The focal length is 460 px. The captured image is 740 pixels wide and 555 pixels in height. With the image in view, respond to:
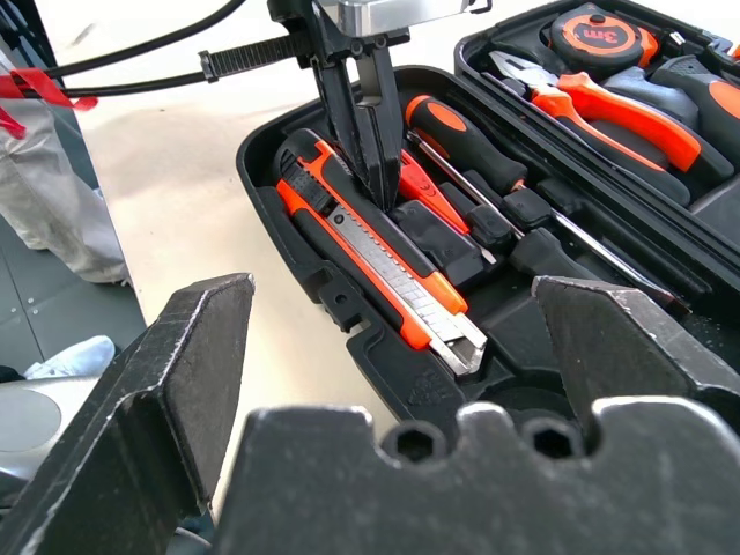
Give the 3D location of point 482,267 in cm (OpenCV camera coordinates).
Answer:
(4.9, -0.3, 19.2)

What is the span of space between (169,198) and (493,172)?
174 mm

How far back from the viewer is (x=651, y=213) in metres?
0.191

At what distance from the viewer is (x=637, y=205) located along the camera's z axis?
19.4cm

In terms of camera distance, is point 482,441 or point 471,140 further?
point 471,140

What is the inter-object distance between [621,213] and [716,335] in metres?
0.059

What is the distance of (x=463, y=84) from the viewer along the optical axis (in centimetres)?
24.7

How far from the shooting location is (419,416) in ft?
0.533

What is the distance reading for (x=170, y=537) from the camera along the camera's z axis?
2.56 inches

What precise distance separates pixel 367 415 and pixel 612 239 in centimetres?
18.1

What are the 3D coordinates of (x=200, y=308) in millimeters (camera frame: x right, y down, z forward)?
(-27, 5, 75)

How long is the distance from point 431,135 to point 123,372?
207 mm

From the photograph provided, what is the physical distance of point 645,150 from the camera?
0.737 feet

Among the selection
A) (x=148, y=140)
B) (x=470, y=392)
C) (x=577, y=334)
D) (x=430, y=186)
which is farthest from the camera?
(x=148, y=140)

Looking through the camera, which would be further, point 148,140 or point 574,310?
point 148,140

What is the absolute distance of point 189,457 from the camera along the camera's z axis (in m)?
0.066

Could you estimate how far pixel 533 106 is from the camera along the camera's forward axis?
0.757ft

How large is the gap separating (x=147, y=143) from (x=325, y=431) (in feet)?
0.928

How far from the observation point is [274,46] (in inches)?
7.46

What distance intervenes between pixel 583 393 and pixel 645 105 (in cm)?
20.8

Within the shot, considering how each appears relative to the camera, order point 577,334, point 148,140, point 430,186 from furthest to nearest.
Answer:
point 148,140 → point 430,186 → point 577,334

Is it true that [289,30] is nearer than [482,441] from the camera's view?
No

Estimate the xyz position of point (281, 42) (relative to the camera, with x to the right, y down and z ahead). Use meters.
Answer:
(-0.035, -0.097, 0.189)
